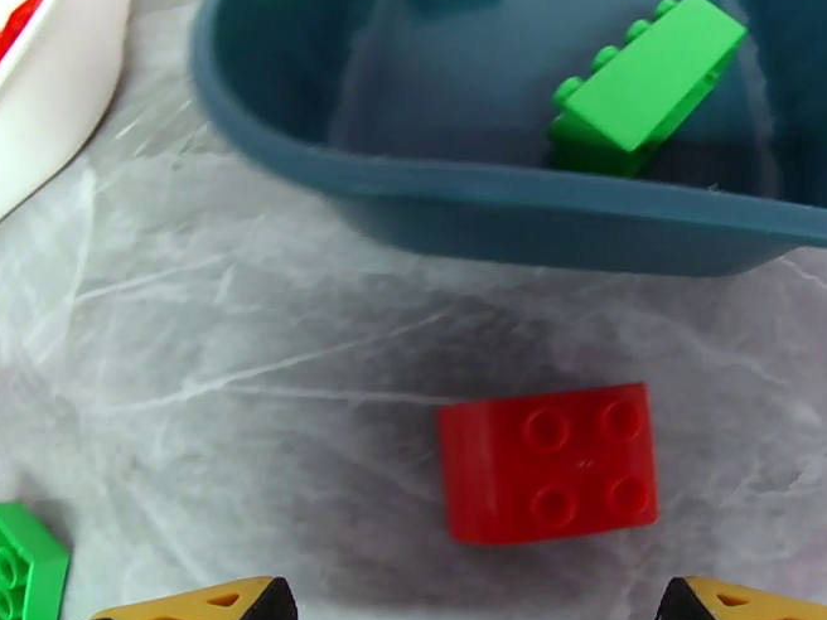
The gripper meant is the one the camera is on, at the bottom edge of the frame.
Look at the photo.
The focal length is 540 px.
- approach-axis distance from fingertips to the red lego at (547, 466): 2.7cm
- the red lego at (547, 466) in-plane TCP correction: right: 1.4cm, up: 1.3cm
